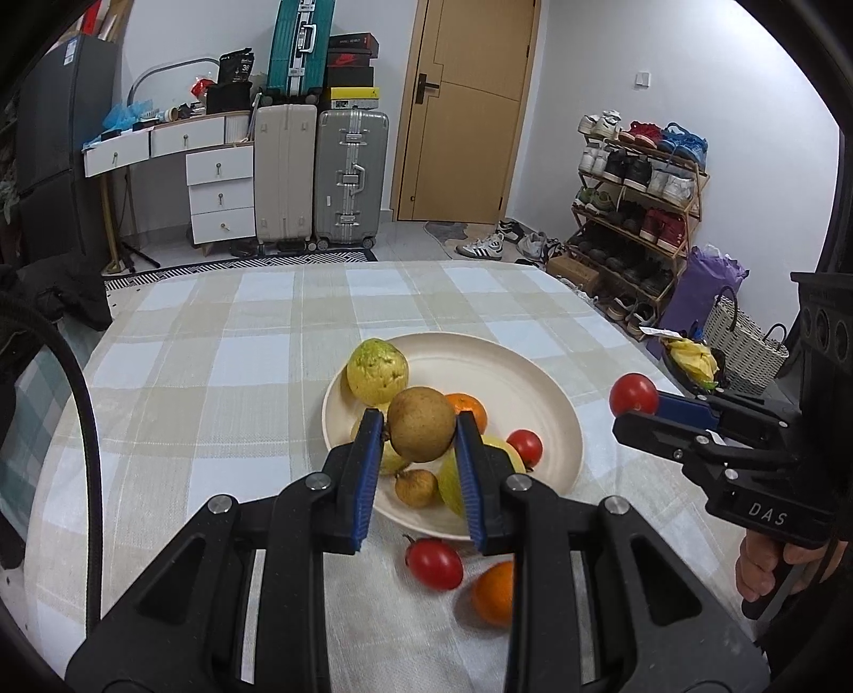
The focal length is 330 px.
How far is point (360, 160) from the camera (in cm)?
165.5
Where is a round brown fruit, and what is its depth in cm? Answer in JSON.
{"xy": [421, 416], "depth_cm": 12.0}
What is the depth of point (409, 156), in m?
2.58
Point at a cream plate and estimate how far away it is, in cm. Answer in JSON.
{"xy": [533, 384], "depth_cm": 33.1}
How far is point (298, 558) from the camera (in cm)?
4.9
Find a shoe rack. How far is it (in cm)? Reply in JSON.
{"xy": [634, 214], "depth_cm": 158.7}
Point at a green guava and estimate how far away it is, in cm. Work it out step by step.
Position in the image: (377, 370)
Opposite edges: (355, 398), (397, 348)
Apparent span = √((397 - 355)² + (398 - 348)²) = 65 px
Physical span ≈ 5.7 cm
Depth = focal length × physical span / apparent span = 330 × 5.7 / 65 = 28.9 cm
